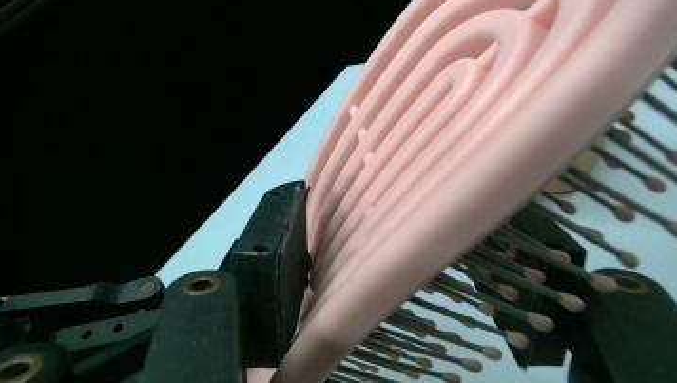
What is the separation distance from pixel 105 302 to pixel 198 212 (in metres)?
1.170

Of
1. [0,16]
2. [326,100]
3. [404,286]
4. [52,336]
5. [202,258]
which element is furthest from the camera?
[0,16]

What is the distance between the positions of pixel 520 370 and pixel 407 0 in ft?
4.809

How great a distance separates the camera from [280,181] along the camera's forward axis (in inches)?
18.95

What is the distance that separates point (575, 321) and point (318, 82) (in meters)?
1.528

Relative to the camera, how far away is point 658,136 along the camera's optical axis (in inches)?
9.12

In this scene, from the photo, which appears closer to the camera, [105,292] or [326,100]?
[105,292]

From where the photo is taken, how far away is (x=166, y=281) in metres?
0.477

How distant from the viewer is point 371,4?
57.81 inches

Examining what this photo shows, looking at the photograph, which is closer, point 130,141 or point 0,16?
point 0,16

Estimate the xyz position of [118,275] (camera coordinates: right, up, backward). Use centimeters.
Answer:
(-59.1, -22.5, -113.5)

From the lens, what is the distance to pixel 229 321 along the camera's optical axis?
61mm

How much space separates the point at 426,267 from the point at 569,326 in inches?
1.14

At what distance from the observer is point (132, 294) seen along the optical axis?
0.154 m

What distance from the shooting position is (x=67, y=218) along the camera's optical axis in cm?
103.0

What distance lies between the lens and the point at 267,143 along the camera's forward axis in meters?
1.439

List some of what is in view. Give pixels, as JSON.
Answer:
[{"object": "bristles", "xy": [618, 208]}]

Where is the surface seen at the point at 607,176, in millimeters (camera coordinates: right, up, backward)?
(156, 9, -233)
